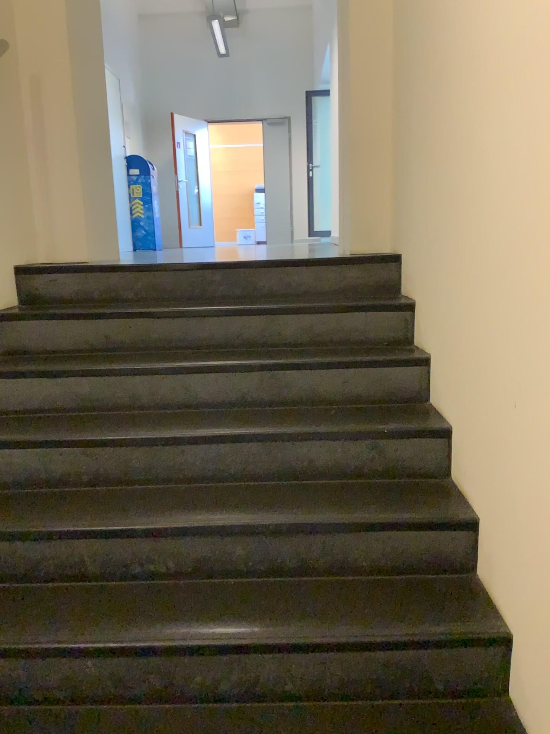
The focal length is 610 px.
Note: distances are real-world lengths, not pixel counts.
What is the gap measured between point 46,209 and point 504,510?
7.54ft

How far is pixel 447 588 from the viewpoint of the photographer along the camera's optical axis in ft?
5.30

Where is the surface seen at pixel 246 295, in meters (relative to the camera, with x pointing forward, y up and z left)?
(2.56, 0.27, 0.11)

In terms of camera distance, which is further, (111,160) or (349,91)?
(111,160)

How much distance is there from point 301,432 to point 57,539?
0.77 m

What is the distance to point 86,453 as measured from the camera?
194 centimetres

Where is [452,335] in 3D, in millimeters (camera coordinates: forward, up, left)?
(1842, 71, -538)

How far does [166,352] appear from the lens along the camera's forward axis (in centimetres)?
236

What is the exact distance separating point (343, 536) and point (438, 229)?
3.26ft

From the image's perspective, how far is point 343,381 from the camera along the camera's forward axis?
2158mm

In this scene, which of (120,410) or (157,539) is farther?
(120,410)

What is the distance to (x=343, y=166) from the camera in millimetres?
2875

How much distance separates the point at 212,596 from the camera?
161 centimetres

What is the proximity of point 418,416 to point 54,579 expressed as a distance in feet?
3.99

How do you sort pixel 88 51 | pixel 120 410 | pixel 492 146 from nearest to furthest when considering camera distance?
pixel 492 146 → pixel 120 410 → pixel 88 51

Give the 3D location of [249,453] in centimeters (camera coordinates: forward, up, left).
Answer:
(191, -29, 8)

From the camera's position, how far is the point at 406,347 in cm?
232

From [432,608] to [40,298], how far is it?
77.8 inches

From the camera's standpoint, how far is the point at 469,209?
162 centimetres

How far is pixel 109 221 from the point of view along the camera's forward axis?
3.23 metres

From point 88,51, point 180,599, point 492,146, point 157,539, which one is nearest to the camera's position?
point 492,146

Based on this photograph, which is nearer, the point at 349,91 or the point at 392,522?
the point at 392,522

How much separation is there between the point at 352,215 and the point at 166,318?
1061 millimetres
